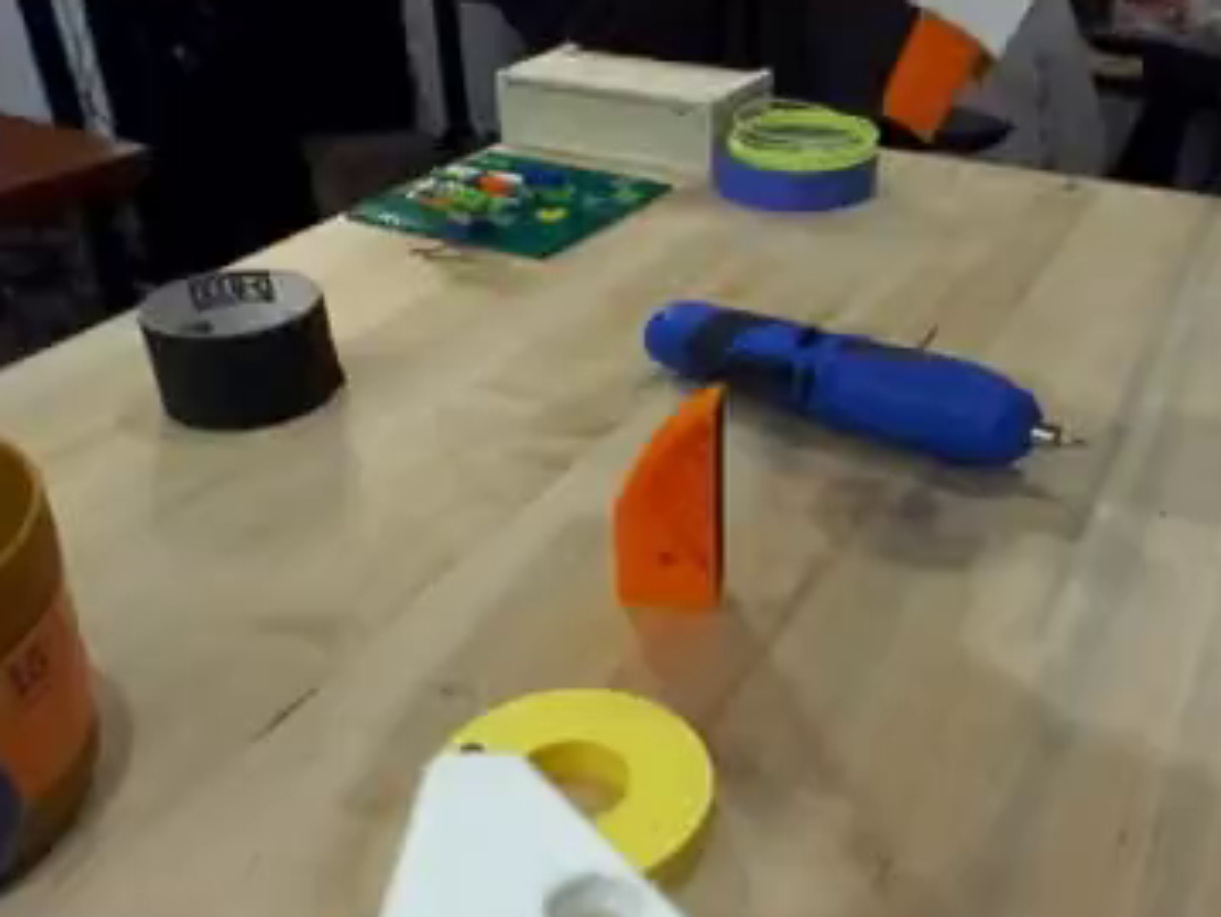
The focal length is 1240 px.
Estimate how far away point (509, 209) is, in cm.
83.6
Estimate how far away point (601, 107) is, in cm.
92.8
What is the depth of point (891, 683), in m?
0.448
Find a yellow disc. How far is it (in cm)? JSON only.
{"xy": [619, 751], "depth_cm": 39.3}
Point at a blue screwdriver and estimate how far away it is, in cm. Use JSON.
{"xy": [915, 400], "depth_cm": 55.6}
